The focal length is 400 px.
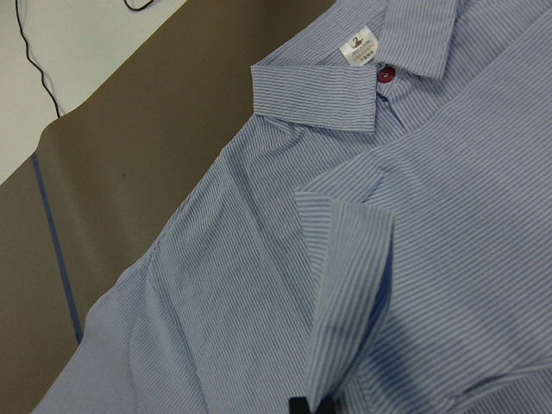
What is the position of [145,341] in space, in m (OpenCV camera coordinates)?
(-0.119, 0.123, 0.361)

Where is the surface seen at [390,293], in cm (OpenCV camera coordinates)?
(4.8, 3.7, 16.8)

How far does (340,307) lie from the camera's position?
16.1 centimetres

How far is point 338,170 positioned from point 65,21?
648 millimetres

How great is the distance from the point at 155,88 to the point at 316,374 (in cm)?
34.1

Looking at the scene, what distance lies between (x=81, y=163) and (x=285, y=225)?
0.268m

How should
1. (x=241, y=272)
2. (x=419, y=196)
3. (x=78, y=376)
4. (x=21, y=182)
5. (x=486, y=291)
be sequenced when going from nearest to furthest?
(x=486, y=291) → (x=419, y=196) → (x=241, y=272) → (x=78, y=376) → (x=21, y=182)

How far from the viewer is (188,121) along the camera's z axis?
379 mm

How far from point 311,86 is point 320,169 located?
67mm

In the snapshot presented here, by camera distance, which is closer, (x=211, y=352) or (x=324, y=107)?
(x=324, y=107)

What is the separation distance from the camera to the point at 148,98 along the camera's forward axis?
1.341ft

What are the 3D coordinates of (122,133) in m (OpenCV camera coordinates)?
(-0.162, -0.076, 0.420)

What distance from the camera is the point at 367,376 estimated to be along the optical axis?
0.715 ft

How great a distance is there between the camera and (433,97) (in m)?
0.274

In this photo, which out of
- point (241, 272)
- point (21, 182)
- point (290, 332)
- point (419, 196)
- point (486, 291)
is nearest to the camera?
point (486, 291)

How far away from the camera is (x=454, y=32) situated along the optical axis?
27.0cm

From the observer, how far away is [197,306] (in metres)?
0.342

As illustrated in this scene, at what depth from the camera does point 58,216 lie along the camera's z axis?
449 mm

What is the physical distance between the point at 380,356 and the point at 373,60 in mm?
209

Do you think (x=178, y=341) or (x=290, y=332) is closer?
(x=290, y=332)

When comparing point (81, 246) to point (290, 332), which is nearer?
point (290, 332)

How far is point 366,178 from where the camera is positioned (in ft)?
0.907

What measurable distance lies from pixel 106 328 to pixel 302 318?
196 mm
